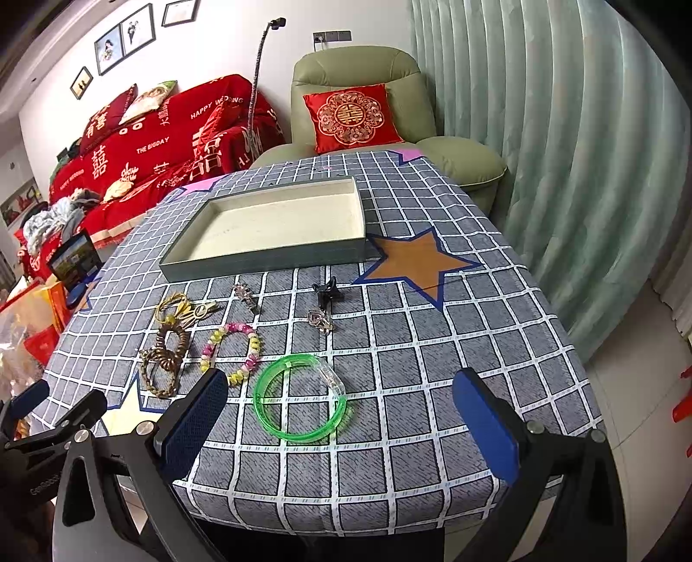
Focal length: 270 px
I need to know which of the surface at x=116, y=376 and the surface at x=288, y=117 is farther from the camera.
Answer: From the camera's viewpoint, the farther of the surface at x=116, y=376 and the surface at x=288, y=117 is the surface at x=288, y=117.
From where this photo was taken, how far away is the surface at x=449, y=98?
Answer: The range from the camera to the surface at x=449, y=98 is 103.6 cm.
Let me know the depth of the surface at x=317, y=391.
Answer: Seen from the camera, the surface at x=317, y=391 lies at a depth of 21.4 cm.
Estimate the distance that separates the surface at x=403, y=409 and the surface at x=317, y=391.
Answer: The estimated distance from the surface at x=317, y=391 to the surface at x=403, y=409 is 7.3 cm.
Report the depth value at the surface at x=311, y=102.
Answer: The camera sees the surface at x=311, y=102 at a depth of 106.6 cm.
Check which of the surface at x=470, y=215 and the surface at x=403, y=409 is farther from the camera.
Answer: Measured from the camera, the farther of the surface at x=470, y=215 and the surface at x=403, y=409 is the surface at x=470, y=215.
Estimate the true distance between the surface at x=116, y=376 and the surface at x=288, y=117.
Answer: Measured point to point, the surface at x=116, y=376 and the surface at x=288, y=117 are 181.4 cm apart.
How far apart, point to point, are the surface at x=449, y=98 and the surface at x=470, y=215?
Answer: The direct distance between the surface at x=449, y=98 and the surface at x=470, y=215 works out to 118.0 cm.
